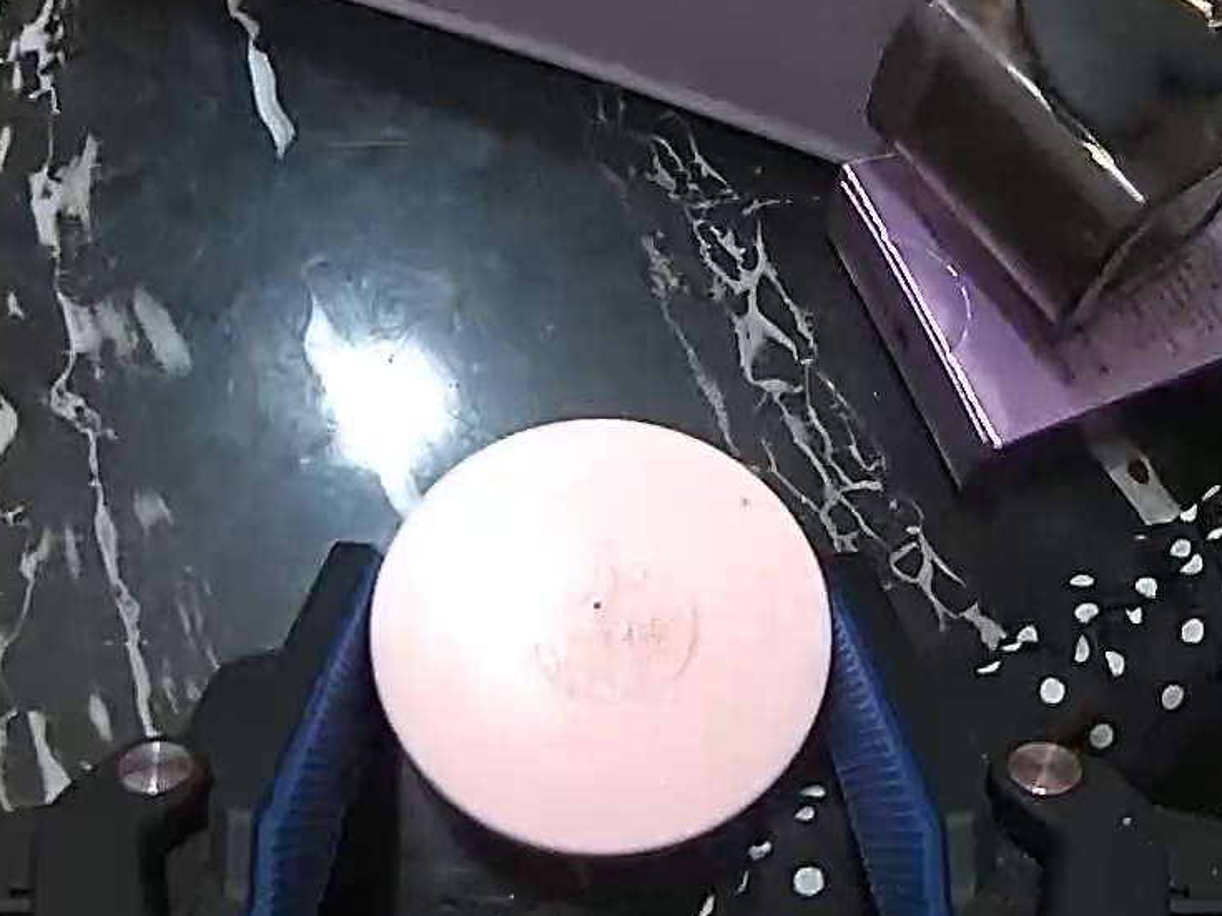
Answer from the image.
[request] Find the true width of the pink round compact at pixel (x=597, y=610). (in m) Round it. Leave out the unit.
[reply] 0.05
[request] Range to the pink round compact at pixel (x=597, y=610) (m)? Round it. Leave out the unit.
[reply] 0.10
